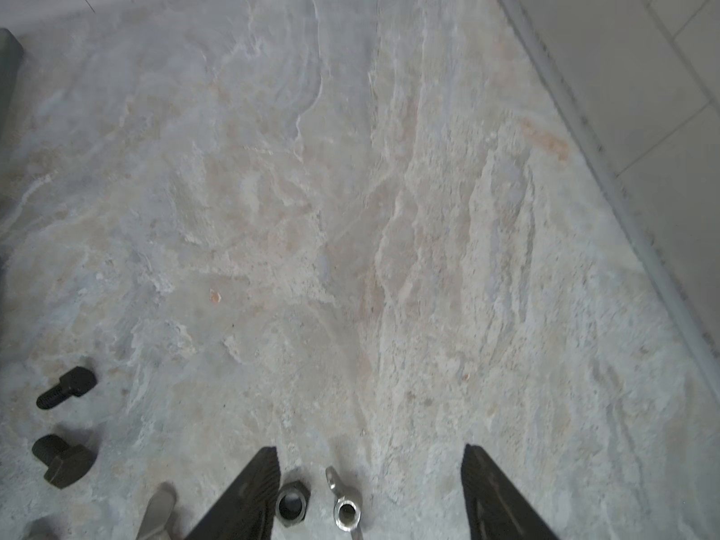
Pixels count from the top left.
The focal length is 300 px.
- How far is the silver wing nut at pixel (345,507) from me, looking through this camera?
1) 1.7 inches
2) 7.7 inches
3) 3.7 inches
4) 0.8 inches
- 2
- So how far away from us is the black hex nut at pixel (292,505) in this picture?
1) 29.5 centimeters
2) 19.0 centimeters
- 2
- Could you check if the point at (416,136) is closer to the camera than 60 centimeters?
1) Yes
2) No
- 1
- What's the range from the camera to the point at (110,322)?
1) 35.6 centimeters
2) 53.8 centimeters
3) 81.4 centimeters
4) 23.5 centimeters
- 4
